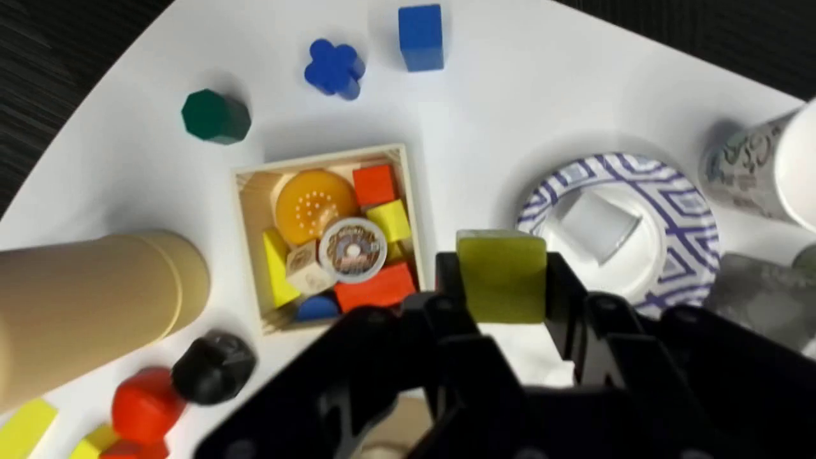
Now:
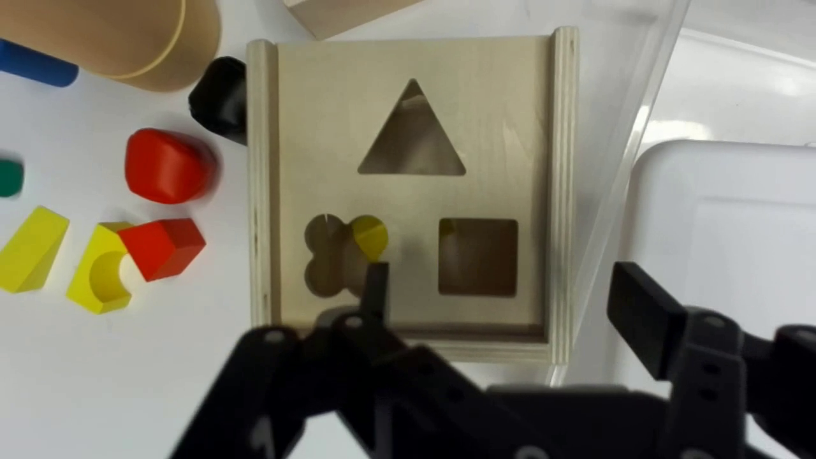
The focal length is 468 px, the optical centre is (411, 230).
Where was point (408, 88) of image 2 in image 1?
out of view
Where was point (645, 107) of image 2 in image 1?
hidden
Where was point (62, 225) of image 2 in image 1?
[50, 415]
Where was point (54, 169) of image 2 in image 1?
hidden
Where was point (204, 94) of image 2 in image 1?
[184, 373]
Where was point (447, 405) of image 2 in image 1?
on the gripper
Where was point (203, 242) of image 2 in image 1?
[166, 453]
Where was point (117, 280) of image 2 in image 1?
out of view
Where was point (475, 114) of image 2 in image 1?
out of view
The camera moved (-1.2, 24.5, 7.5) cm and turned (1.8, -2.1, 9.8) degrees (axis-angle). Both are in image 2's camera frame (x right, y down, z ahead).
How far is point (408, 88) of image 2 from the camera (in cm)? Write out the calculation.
In image 1: out of view, so can't triangulate
Depth by eye ≈ 20.8 cm
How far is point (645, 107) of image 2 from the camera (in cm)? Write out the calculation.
In image 1: hidden, so can't triangulate
Depth by eye ≈ 32.1 cm
